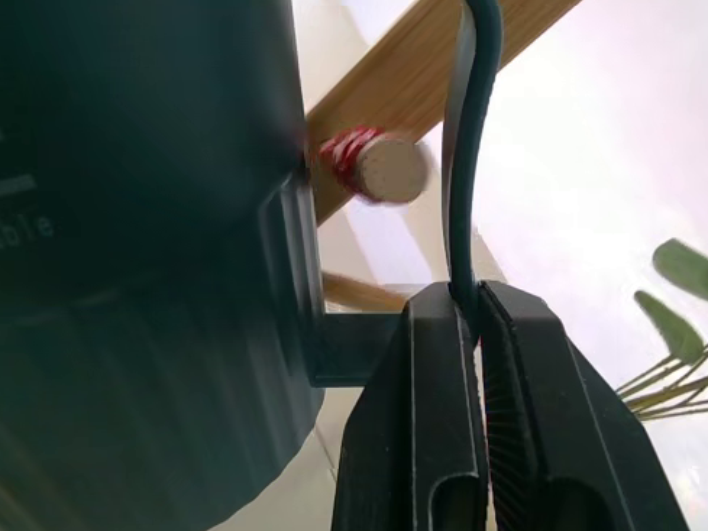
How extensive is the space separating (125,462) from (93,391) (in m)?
0.017

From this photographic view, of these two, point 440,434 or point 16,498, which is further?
point 16,498

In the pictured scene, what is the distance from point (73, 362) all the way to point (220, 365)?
2.0 centimetres

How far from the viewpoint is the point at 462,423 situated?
0.064 meters

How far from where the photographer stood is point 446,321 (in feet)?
0.260

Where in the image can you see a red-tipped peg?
(375, 165)

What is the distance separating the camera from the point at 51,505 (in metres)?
0.092

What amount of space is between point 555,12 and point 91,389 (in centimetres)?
12.0

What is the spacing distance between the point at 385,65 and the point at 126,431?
0.301ft

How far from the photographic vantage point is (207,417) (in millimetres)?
88

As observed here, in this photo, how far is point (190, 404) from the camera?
0.085 meters

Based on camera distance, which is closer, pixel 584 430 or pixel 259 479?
pixel 584 430

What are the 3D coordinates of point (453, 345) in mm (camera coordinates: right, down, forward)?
(13, 10, 75)

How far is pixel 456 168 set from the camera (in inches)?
3.17

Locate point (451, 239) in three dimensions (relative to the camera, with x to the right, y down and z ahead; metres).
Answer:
(0.015, -0.004, 0.085)

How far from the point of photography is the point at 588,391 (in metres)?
0.067

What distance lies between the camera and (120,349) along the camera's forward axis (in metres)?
0.074
